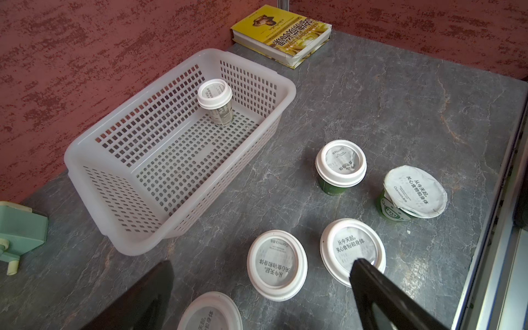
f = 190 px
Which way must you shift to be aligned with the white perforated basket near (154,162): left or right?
left
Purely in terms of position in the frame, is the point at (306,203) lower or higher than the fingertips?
Higher.
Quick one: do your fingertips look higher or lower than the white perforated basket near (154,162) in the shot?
Lower.
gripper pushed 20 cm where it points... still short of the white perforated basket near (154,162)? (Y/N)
Y.
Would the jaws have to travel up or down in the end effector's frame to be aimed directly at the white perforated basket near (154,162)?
Down.
